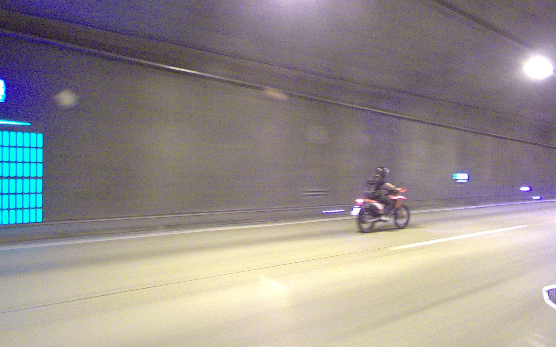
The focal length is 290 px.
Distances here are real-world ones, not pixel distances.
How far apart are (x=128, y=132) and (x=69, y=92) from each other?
1614 mm

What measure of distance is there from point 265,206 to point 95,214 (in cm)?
518

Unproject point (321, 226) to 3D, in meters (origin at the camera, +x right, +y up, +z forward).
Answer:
(0.99, -1.18, 6.85)

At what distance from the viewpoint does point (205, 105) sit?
9.23 metres

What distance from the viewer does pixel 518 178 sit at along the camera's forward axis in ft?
70.5

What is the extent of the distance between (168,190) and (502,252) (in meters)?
8.44

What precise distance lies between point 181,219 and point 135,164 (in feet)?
6.60

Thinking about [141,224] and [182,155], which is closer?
[141,224]

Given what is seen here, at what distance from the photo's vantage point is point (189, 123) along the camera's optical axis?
29.3ft

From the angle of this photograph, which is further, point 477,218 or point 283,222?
point 477,218

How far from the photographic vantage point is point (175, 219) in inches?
333

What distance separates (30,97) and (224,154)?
5098 millimetres

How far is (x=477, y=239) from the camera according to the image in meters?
6.97

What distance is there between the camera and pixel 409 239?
677cm

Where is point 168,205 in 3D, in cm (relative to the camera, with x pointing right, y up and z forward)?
(-339, -86, 864)

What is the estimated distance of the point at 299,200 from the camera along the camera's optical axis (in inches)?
439

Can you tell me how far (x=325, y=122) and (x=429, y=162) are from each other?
7.41m

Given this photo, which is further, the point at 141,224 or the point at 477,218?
the point at 477,218

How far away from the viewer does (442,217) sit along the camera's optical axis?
1037 centimetres

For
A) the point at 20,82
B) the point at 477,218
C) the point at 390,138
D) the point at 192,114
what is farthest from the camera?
the point at 390,138

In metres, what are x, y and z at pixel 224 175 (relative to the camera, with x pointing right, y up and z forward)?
(-1.86, -0.01, 9.56)

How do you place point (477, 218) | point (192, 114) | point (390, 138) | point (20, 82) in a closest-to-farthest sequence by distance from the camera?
1. point (20, 82)
2. point (192, 114)
3. point (477, 218)
4. point (390, 138)

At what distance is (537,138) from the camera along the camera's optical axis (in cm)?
2326
